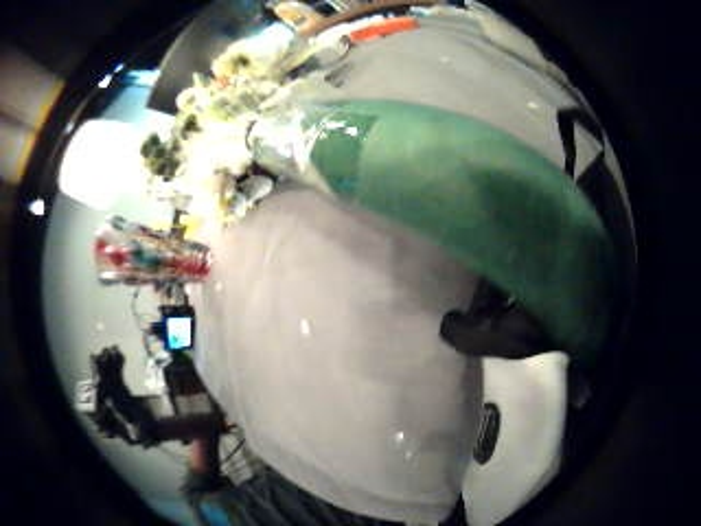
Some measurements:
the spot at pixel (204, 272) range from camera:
272 millimeters
